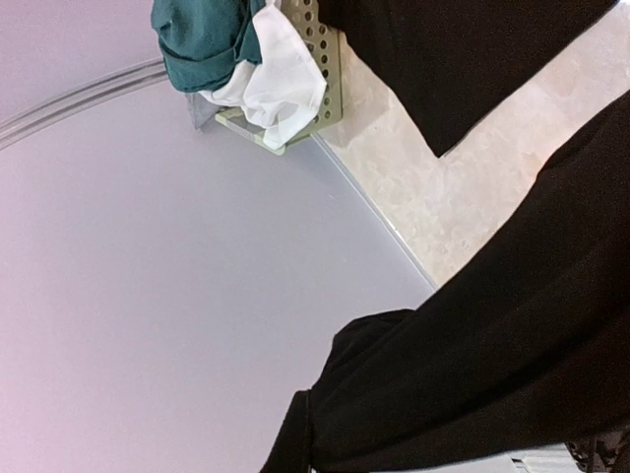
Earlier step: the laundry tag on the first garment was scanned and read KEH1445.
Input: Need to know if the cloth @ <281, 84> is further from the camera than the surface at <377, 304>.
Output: No.
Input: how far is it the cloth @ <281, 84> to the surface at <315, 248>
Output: 209 millimetres.
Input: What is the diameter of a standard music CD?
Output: 12 centimetres
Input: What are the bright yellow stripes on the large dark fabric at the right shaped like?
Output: The large dark fabric has no yellow stripes; it is plain black.
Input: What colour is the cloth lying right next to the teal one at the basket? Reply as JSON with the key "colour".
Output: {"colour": "white"}
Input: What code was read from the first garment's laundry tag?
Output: KEH1445
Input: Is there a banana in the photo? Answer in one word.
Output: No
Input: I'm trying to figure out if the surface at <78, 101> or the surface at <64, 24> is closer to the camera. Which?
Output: The surface at <64, 24>.
